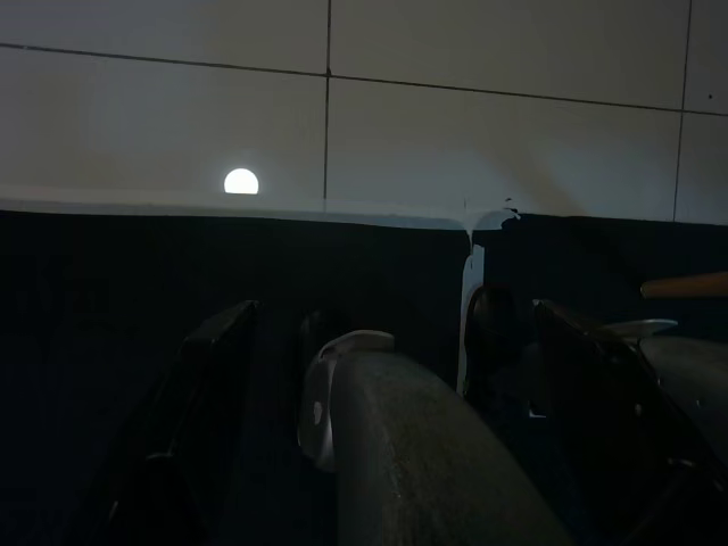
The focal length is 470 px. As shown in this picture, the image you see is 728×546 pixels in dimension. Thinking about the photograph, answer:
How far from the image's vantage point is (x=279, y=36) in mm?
633

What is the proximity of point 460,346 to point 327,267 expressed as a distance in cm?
23.5

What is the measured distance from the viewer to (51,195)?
1.957ft

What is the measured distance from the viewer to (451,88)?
0.68 m

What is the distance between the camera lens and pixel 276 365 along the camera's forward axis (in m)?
0.66

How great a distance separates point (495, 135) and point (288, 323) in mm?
414

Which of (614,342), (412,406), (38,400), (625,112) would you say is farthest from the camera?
(625,112)

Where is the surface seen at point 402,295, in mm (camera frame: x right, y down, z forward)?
(50, 36, 685)

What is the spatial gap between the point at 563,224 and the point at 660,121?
24.8cm

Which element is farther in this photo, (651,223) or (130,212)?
(651,223)

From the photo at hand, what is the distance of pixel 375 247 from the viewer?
0.67 m

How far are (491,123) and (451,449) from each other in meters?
0.64

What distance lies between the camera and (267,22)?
0.63 m

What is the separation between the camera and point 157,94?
0.61m

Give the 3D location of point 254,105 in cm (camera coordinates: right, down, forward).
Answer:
(-15.6, -22.7, 63.3)

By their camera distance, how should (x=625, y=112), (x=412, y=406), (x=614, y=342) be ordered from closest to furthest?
(x=614, y=342) → (x=412, y=406) → (x=625, y=112)

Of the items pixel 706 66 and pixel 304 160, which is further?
pixel 706 66

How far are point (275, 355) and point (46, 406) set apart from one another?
304 mm

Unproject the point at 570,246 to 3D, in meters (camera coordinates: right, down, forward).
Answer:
(0.319, -0.039, 0.730)

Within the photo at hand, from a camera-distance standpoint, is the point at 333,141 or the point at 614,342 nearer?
the point at 614,342

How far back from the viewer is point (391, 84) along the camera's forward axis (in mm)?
665

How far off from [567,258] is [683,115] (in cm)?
32.0

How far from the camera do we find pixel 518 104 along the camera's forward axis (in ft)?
2.31
